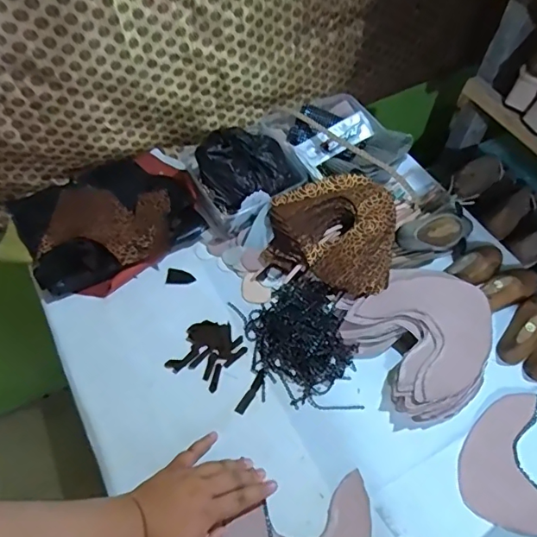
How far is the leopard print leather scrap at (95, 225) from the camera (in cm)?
74.7
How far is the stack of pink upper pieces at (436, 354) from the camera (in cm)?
66.4
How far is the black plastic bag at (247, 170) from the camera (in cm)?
76.6
